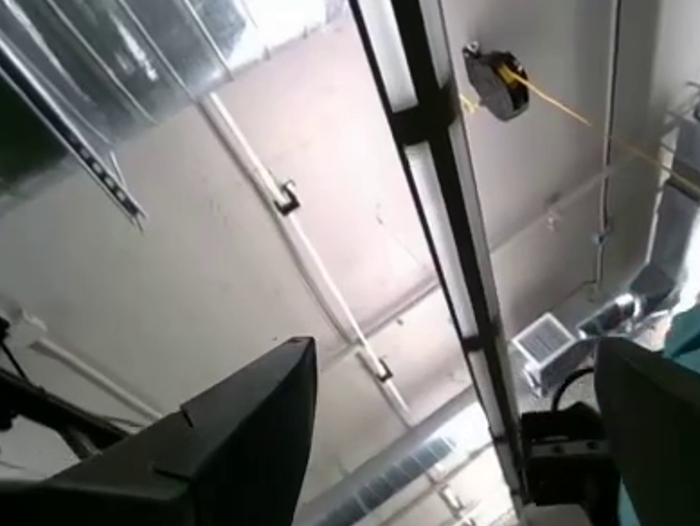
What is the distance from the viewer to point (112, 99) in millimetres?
1307

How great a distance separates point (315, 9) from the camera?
4.667ft

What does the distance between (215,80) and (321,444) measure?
256.3cm

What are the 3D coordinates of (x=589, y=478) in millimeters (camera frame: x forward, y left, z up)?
(329, -140, -126)

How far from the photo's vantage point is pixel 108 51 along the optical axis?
48.91 inches

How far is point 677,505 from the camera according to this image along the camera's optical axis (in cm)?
7.5

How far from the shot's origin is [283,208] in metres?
2.29

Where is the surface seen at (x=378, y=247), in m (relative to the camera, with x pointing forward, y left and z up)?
(2.735, -0.142, 0.072)

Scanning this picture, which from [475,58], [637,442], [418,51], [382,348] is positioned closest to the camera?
[637,442]

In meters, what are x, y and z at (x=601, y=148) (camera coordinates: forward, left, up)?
(3.037, -1.364, 0.618)

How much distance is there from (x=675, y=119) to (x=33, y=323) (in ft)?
10.84

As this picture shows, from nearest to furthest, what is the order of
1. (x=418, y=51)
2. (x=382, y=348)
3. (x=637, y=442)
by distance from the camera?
(x=637, y=442)
(x=418, y=51)
(x=382, y=348)

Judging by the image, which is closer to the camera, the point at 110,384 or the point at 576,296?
the point at 110,384

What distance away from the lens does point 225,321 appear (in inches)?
101.28

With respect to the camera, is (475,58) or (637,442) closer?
(637,442)

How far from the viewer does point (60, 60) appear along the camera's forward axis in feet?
3.95

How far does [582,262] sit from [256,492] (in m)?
3.83

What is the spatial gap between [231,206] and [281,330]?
2.490 ft

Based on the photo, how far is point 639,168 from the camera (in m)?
3.29

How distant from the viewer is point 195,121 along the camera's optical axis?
197.3cm

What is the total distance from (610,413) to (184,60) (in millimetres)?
1396

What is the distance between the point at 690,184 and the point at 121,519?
3896 millimetres
